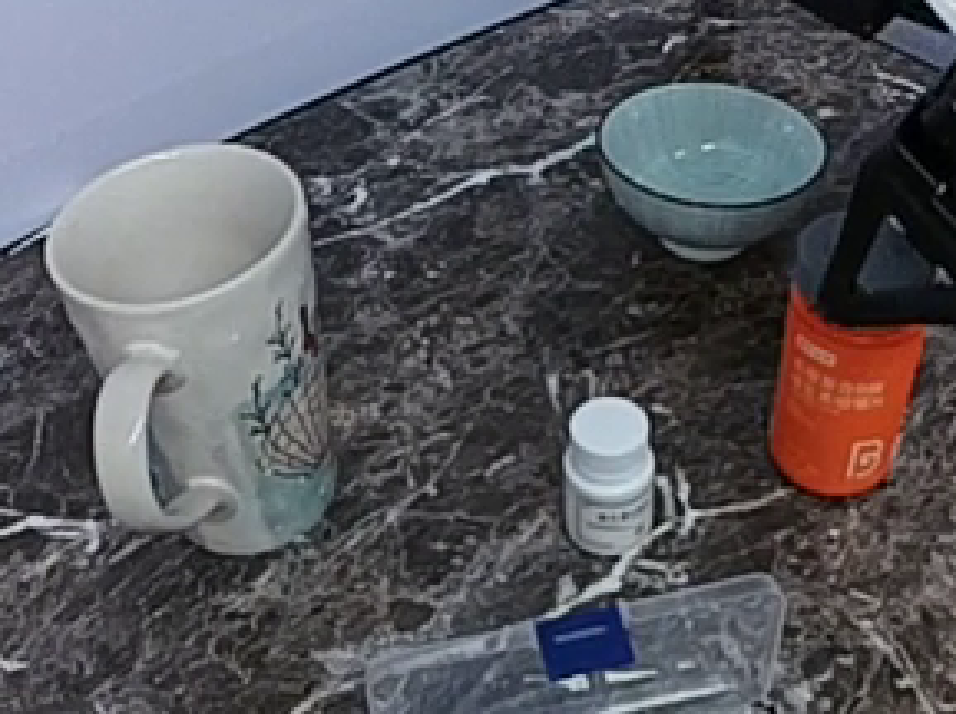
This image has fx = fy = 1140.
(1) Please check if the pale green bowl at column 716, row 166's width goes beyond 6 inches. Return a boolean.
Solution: false
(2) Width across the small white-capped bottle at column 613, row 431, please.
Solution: 3.1 centimeters
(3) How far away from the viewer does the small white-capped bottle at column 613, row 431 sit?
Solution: 40.2 centimeters
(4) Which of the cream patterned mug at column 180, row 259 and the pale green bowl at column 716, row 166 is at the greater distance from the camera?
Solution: the pale green bowl
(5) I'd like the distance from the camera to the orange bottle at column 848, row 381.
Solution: 41.5 centimeters
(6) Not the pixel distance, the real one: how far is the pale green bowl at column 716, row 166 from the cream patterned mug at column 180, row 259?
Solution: 28.7 centimeters
